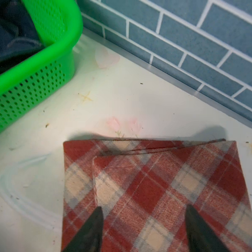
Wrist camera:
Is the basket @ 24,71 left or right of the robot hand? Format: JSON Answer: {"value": "left"}
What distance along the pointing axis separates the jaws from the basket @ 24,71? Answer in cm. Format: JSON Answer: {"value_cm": 10.5}
